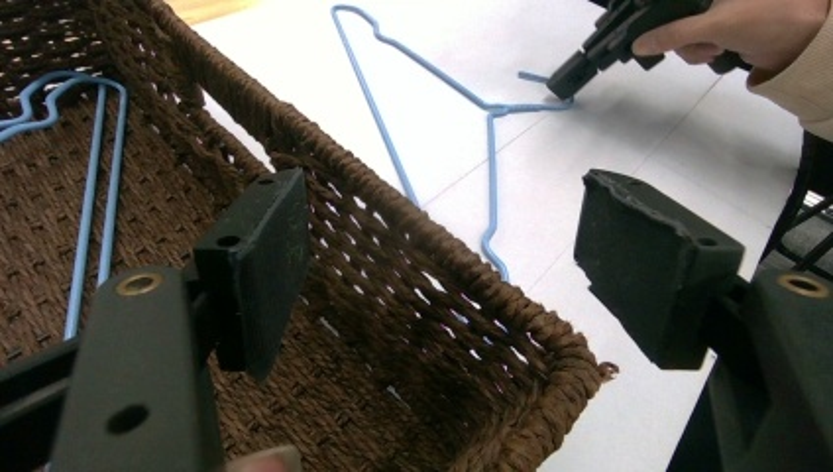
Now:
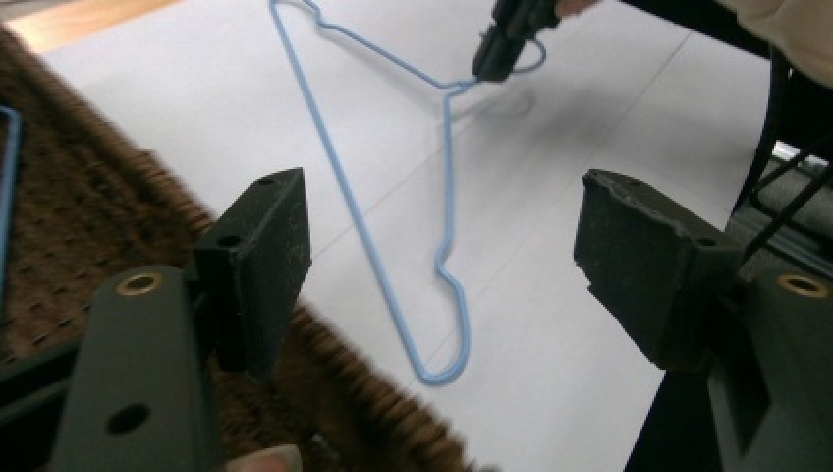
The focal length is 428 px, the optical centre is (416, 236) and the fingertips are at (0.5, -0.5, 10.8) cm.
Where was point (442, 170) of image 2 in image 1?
[487, 177]
